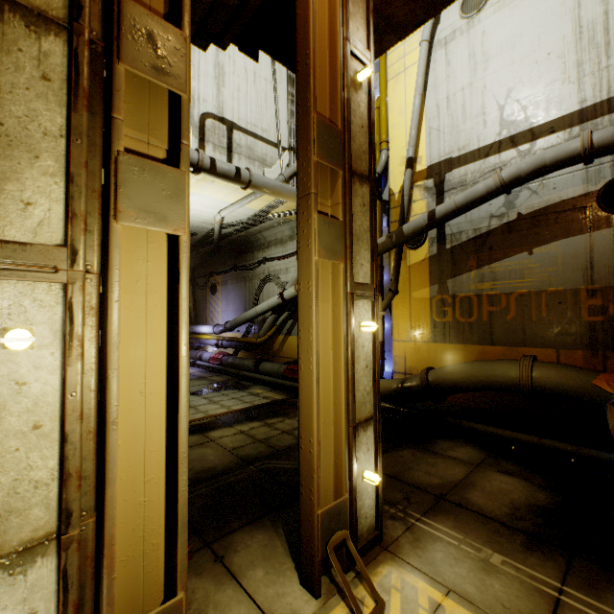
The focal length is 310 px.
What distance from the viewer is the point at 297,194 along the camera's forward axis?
10.8 feet

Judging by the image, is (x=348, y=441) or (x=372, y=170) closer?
(x=348, y=441)

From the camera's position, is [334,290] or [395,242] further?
[395,242]

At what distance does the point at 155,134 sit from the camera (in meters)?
2.28

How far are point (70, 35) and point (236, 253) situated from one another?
16638 mm

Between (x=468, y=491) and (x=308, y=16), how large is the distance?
21.7ft

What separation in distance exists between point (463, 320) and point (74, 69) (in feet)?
30.2

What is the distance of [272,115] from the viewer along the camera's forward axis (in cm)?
1020

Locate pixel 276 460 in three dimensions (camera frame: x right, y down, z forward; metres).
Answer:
(-0.58, 2.95, 5.93)

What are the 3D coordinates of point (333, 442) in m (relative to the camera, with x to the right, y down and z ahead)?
(0.29, 1.51, 3.42)

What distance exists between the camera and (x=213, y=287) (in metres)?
20.2

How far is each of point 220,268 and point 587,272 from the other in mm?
17577

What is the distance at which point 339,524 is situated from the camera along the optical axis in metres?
3.18

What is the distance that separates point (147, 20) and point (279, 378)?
11.9 meters

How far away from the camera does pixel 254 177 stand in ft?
29.3

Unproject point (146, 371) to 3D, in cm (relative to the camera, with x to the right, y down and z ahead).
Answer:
(-114, 46, 218)

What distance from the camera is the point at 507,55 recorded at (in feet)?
26.3

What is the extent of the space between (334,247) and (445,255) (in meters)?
7.03

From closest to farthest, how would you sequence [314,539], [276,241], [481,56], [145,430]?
[145,430] → [314,539] → [481,56] → [276,241]

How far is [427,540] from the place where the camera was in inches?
147

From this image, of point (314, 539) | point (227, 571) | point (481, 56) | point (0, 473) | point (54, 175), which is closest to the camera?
point (0, 473)

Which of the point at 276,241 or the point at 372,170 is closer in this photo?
the point at 372,170

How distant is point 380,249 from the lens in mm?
9445
